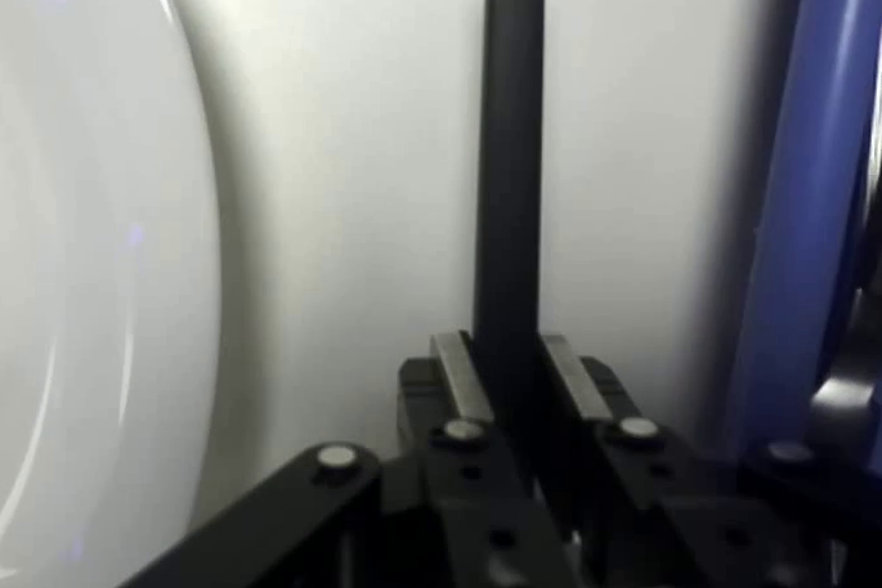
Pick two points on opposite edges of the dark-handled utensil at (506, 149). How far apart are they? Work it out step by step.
True size: about 1.2 cm
Opposite edges: (479, 149), (541, 151)
Apparent size = sqrt((541 - 479)^2 + (151 - 149)^2) = 62 px
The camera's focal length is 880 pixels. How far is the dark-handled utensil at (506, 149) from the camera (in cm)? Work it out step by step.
Distance from the camera = focal length * true size / apparent size = 880 * 1.2 / 62 = 17.0 cm
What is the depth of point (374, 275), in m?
0.20
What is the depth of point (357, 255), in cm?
19.8
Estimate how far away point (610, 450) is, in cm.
12.2
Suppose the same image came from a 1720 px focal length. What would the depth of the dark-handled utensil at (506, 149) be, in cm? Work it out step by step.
Distance from the camera = focal length * true size / apparent size = 1720 * 1.2 / 62 = 33.3 cm
